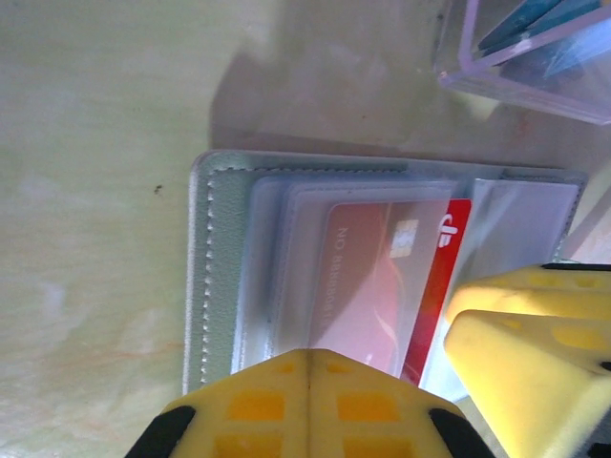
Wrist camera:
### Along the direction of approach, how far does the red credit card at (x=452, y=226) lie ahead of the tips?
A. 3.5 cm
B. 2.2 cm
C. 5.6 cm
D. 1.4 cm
A. 3.5 cm

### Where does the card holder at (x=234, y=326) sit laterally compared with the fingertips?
1.9 cm left.

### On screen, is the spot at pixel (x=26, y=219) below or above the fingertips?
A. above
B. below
A. above

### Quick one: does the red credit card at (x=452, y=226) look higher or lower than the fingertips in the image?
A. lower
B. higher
B. higher

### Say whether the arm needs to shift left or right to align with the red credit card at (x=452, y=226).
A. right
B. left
A. right

